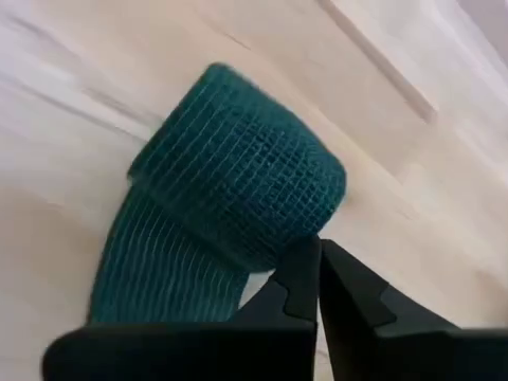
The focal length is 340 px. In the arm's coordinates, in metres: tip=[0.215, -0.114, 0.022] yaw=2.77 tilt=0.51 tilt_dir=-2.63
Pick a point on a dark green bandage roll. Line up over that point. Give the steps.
Dark green bandage roll: at (238, 178)
Where the gripper would land: (282, 238)
Gap right in the image ≈ -0.027 m
Gap up in the image ≈ 0.023 m
Image right, in the arm's axes = (cos(yaw), sin(yaw)) = (cos(2.77), sin(2.77)) = (-0.932, 0.363)
Image up, in the arm's axes = (-sin(yaw), cos(yaw)) = (-0.363, -0.932)
Move = gap right * image right + gap up * image up = -0.027 * (-0.932, 0.363) + 0.023 * (-0.363, -0.932) = (0.017, -0.031) m
New position = tip + move = (0.215, -0.114) + (0.017, -0.031) = (0.232, -0.145) m
Length of the move = sqrt(0.017^2 + (-0.031)^2) = 0.035 m
Lined up already (within 0.02 m)? 0.035 >= 0.02, so no
